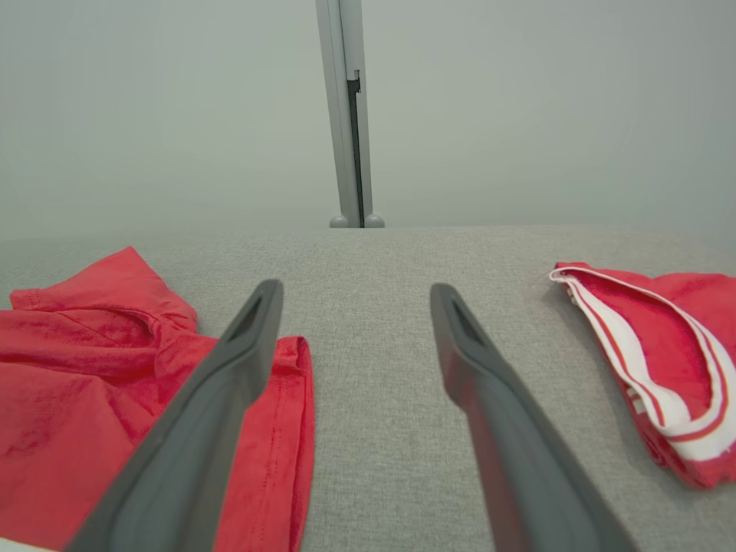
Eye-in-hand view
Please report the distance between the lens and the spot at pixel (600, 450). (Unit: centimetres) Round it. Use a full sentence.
The estimated depth of the spot at pixel (600, 450) from the camera is 20 centimetres.

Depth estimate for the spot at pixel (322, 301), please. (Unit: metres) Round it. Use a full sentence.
The spot at pixel (322, 301) is at a depth of 0.32 metres.

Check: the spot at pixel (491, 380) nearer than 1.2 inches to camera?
Nope

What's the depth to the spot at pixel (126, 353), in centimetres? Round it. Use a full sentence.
In camera coordinates, the spot at pixel (126, 353) has a depth of 24 centimetres.

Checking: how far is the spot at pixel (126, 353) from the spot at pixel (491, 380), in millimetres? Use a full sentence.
The vector from the spot at pixel (126, 353) to the spot at pixel (491, 380) has a length of 244 millimetres.

